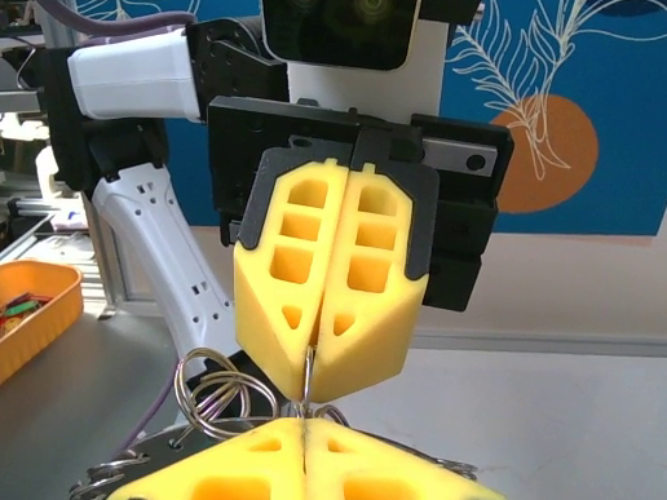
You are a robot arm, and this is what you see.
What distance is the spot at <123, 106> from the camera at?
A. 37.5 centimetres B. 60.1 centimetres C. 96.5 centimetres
A

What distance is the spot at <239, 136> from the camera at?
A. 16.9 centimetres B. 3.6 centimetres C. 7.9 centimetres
A

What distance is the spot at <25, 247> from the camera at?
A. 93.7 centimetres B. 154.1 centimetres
A

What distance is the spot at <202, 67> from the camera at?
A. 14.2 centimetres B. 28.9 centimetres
B

